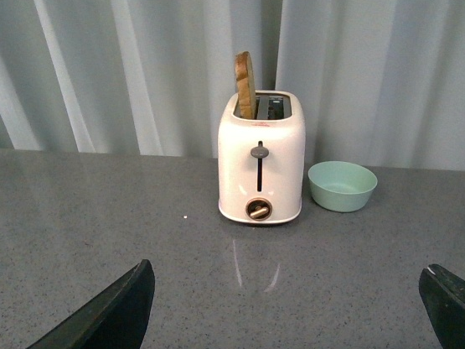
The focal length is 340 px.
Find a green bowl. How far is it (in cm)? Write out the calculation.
Location: (343, 185)
Edges: (310, 186), (375, 186)
Size in pixels = 375 - 310 = 65 px
Real size ~ 11.5 cm
Depth = focal length * real size / size in pixels = 340 * 11.5 / 65 = 60.2 cm
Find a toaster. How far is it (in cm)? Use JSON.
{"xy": [260, 150], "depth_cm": 43.5}
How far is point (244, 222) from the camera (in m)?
0.547
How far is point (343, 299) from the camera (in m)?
0.408
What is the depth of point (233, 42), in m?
0.600
